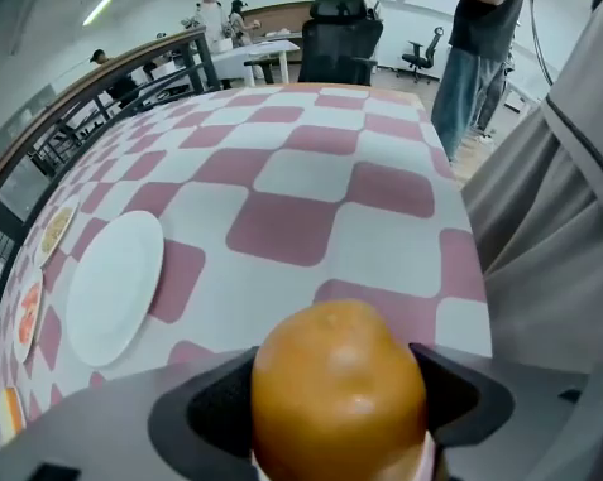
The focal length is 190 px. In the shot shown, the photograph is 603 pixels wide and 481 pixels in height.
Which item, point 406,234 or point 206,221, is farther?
point 206,221

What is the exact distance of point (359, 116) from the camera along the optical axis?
0.253m

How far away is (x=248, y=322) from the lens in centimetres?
12.1

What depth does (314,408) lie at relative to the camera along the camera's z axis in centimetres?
7.3

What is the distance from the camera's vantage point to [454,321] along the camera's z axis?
0.099 metres

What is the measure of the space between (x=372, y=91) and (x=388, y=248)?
368mm

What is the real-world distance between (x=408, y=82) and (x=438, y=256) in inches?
158.58

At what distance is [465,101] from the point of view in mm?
710

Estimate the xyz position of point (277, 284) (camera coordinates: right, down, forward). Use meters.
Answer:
(-0.017, 0.031, 0.132)

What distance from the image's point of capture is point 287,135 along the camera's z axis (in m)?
0.236

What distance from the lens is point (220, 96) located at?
383mm

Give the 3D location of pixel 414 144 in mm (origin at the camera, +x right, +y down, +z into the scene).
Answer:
(141, -129, 207)

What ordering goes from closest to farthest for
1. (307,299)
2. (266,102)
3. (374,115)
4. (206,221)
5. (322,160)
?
1. (307,299)
2. (206,221)
3. (322,160)
4. (374,115)
5. (266,102)

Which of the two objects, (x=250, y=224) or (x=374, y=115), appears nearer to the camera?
(x=250, y=224)

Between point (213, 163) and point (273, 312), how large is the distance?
0.196m

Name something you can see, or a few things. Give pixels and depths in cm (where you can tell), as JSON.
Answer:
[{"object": "white plate", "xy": [115, 285]}, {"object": "pink-and-white checked table", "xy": [310, 201], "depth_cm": 16.9}]

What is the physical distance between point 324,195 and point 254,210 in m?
0.064

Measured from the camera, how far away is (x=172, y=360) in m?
0.111
